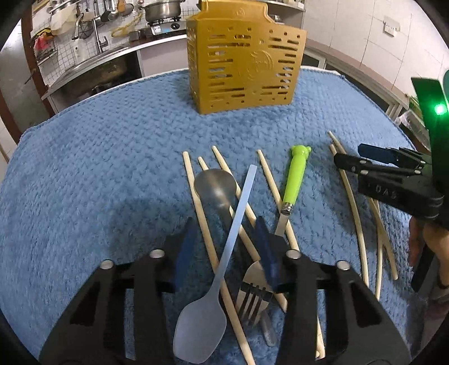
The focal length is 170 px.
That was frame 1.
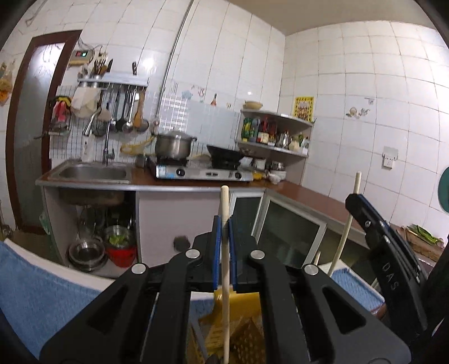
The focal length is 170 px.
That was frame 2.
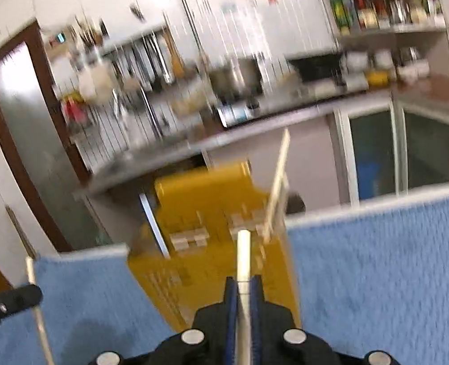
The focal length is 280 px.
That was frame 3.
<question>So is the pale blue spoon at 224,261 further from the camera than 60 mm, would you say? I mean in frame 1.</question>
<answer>yep</answer>
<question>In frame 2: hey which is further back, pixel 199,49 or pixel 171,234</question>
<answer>pixel 199,49</answer>
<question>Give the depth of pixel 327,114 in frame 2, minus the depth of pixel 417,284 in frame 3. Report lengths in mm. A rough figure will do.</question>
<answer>1131 mm</answer>
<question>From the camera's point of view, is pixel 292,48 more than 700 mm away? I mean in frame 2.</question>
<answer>yep</answer>
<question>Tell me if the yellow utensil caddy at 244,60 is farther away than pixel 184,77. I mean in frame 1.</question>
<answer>nope</answer>
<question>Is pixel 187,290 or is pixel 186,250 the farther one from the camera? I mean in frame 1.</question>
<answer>pixel 187,290</answer>
